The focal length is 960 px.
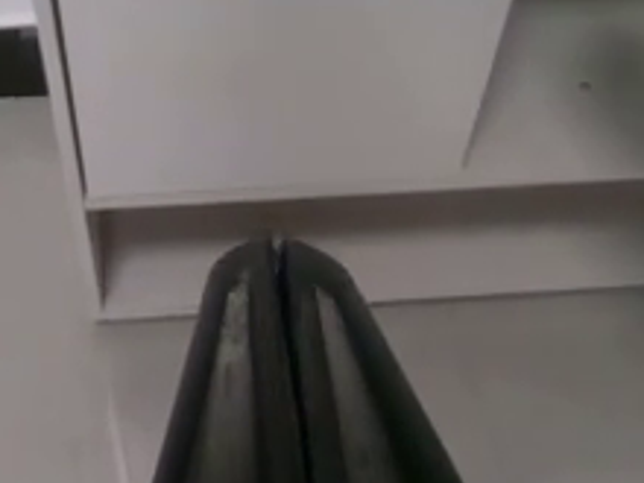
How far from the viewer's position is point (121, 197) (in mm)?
507

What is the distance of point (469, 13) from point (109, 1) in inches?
6.45

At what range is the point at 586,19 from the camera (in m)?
0.638

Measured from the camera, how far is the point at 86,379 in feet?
1.905

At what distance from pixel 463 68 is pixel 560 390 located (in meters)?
0.235

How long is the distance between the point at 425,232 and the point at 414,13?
8.88 inches

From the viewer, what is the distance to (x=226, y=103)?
0.472m

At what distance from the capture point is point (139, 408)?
0.573 m

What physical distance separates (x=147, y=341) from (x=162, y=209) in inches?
3.67

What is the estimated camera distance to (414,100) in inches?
19.49

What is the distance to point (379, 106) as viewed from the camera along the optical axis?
494 mm

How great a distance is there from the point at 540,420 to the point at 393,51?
26.0cm

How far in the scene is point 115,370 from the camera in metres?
0.587

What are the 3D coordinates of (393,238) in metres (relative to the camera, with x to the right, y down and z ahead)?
(0.043, -0.001, 0.648)

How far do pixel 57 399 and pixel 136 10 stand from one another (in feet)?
0.853

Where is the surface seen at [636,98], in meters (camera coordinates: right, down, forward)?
(0.179, -0.082, 0.598)

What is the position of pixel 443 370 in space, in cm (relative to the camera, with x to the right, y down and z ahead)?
(7.3, 8.2, 61.8)

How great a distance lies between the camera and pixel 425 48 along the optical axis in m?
0.470
